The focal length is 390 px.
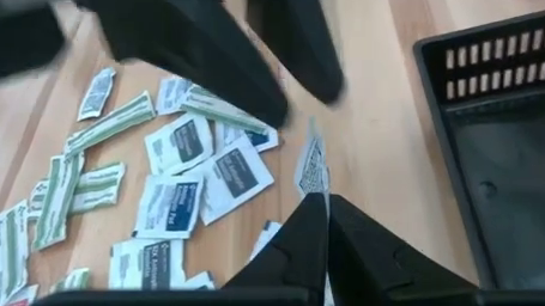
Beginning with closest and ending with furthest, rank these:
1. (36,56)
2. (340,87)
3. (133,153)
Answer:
(340,87) < (36,56) < (133,153)

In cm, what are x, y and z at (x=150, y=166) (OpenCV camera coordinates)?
(-9.8, 1.1, 31.6)

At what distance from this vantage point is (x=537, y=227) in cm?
20.0

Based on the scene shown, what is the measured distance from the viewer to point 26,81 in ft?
1.470

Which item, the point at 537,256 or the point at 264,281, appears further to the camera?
the point at 537,256

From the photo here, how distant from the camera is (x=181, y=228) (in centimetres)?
27.2

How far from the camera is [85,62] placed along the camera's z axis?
0.427m

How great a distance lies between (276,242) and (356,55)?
0.258m

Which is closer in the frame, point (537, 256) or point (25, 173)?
point (537, 256)

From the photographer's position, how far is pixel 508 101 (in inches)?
9.52

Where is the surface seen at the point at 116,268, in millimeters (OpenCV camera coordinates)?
(-108, 80, 275)

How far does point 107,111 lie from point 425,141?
28.6cm

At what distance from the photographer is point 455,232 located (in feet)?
0.703

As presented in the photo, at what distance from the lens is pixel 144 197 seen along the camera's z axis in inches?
11.66

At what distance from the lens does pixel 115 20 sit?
0.133m

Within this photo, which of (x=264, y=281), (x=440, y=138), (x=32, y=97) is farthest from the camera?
(x=32, y=97)

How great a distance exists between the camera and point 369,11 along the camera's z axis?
12.91 inches

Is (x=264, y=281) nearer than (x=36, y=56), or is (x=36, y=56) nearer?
(x=264, y=281)

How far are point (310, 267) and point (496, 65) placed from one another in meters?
0.221

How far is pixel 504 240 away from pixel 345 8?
0.230 metres

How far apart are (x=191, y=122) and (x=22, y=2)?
0.647ft

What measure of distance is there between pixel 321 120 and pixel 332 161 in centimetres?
3.7

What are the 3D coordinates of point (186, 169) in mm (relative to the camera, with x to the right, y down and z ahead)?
(-66, 12, 301)
